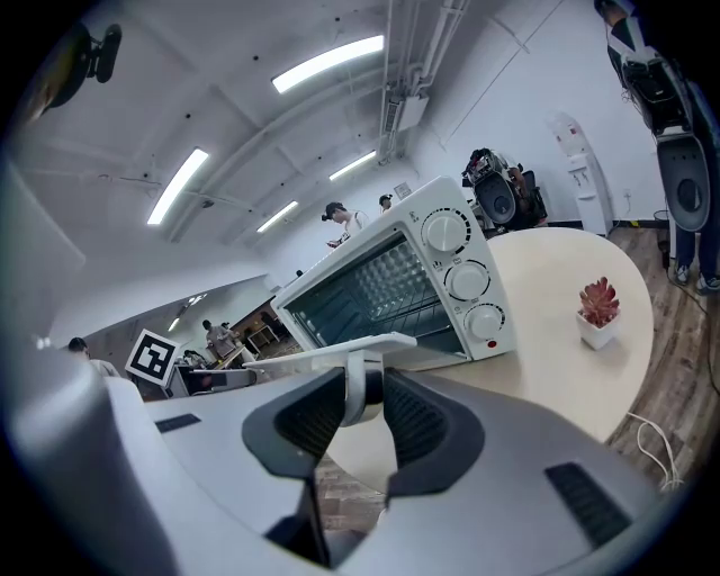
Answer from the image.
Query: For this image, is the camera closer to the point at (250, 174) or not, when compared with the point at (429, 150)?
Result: yep
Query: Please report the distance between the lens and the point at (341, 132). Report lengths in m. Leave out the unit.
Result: 2.93
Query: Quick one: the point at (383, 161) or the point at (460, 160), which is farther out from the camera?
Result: point at (383, 161)
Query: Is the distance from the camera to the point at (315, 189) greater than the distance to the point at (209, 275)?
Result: yep
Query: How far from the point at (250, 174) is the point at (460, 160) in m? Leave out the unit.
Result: 4.19
